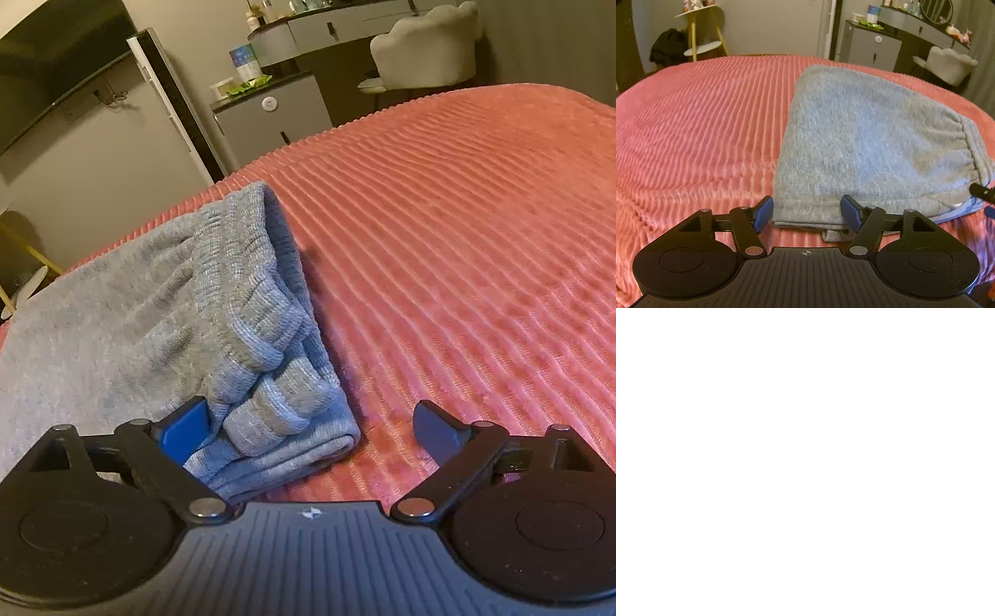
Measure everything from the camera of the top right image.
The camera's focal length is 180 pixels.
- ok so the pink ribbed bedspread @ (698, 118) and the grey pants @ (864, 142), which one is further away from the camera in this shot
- The pink ribbed bedspread
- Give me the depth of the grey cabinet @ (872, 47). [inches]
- 42.7 inches
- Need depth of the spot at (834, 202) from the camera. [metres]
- 0.150 metres
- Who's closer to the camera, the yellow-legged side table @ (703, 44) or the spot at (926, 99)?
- The spot at (926, 99)
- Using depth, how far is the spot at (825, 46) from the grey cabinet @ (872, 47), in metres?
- 0.414 metres
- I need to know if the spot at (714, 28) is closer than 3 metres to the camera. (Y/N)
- Y
